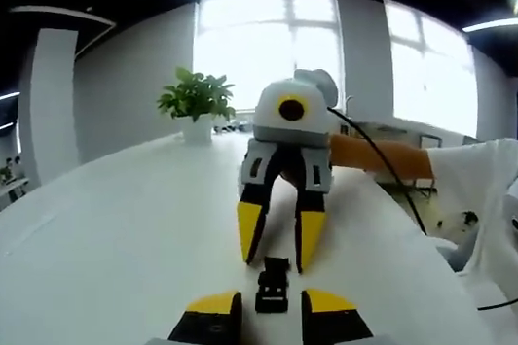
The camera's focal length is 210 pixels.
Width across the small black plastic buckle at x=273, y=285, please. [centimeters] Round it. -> 2 cm
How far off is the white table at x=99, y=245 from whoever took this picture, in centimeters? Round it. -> 18 cm
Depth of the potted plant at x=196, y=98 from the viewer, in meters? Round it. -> 0.78 m
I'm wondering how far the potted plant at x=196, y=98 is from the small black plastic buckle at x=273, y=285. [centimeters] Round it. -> 86 cm
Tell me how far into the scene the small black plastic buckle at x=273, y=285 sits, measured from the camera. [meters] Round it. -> 0.14 m
